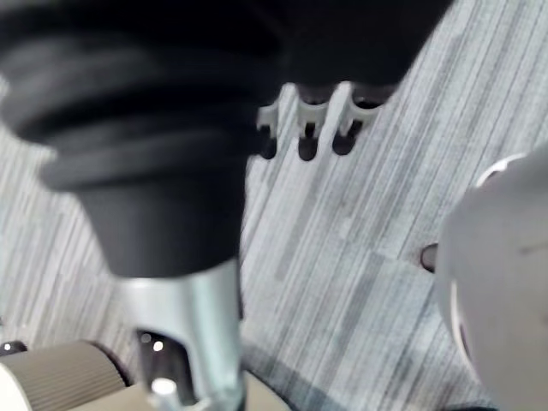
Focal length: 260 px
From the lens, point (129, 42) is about four centimetres away.
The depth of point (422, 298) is forty-nine centimetres.
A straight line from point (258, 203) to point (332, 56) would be sixty-four centimetres long.
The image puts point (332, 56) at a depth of five centimetres.
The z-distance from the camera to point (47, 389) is fifty-seven centimetres.
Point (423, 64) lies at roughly fifty-four centimetres from the camera.
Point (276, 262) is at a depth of sixty-four centimetres.
